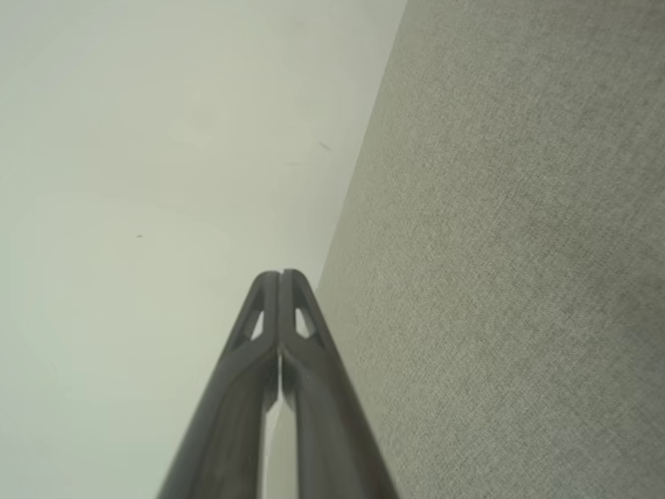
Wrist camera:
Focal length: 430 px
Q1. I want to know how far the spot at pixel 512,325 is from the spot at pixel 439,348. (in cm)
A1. 6.2

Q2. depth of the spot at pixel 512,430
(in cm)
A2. 19.5

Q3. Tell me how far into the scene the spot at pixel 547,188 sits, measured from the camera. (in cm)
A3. 19.8

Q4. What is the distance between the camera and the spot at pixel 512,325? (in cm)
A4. 20.5

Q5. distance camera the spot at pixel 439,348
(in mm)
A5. 259

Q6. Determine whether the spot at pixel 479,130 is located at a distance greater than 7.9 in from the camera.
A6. Yes

